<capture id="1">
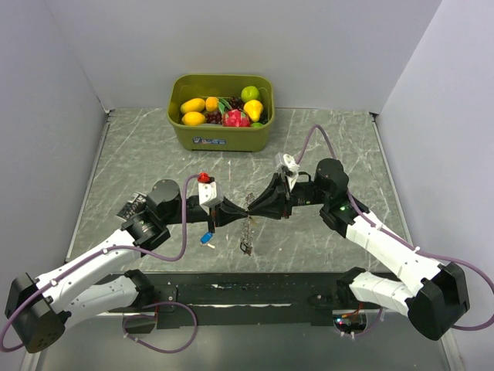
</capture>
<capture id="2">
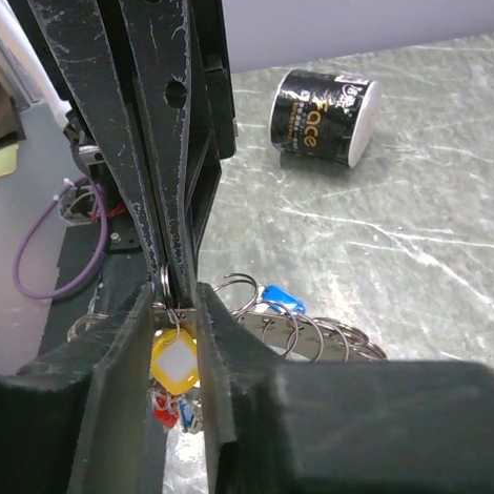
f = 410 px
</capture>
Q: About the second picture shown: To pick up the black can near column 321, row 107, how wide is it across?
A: Around 11.6 cm across.
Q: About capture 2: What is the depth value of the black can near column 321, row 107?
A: Estimated at 46.3 cm.
